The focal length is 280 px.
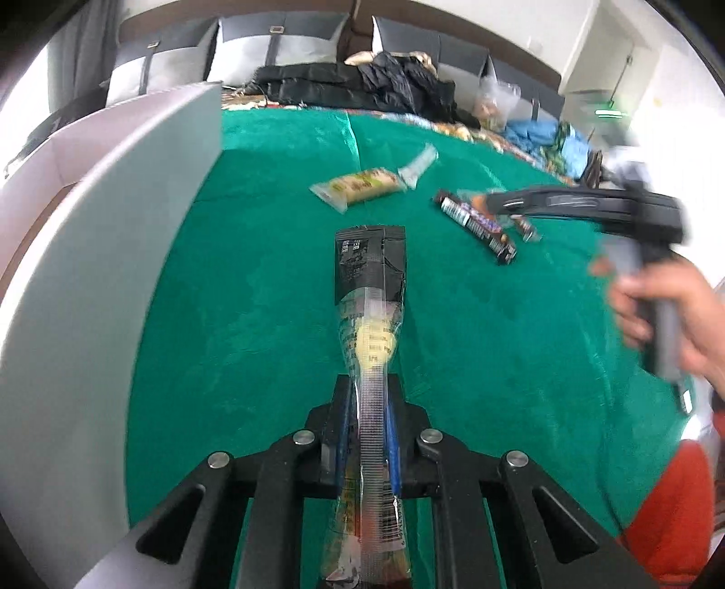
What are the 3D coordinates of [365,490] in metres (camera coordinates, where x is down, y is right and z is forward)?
(0.066, 0.000, 0.087)

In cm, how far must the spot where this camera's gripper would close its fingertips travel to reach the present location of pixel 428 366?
5.9

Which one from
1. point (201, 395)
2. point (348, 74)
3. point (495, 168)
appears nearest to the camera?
point (201, 395)

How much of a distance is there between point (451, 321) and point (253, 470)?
0.169 meters

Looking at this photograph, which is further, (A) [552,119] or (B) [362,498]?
(A) [552,119]

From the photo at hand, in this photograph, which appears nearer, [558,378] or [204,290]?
[204,290]

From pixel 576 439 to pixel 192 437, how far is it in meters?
0.269

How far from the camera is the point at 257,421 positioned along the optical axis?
0.132 meters

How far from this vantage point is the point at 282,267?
0.639 ft

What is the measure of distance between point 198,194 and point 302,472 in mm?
276

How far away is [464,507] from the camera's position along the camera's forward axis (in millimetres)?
50

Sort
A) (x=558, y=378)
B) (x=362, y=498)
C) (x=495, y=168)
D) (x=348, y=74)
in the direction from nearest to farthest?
(x=362, y=498) → (x=558, y=378) → (x=495, y=168) → (x=348, y=74)

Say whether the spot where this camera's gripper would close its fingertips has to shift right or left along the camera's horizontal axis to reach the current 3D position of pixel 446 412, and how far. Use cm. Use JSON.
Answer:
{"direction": "right", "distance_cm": 4.9}

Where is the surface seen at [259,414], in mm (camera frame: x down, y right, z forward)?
(56, -57, 135)

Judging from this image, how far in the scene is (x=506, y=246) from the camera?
251 millimetres

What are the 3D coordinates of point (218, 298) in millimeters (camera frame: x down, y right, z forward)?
(-8, -100, 169)

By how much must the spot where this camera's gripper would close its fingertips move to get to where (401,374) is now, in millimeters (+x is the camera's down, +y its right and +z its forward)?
(4, 21, 36)

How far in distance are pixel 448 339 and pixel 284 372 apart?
112mm

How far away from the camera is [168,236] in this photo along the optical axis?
0.582ft

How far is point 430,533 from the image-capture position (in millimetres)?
113

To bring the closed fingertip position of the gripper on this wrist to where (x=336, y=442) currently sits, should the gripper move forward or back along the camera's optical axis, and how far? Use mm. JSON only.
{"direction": "back", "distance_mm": 54}

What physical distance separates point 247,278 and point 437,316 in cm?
13.9

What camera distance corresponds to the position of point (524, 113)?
980 millimetres

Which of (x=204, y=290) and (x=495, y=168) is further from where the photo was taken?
(x=495, y=168)

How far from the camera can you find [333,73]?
2.286 ft

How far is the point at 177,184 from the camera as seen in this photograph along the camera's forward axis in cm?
18.4

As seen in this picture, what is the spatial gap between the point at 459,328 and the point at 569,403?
122 mm
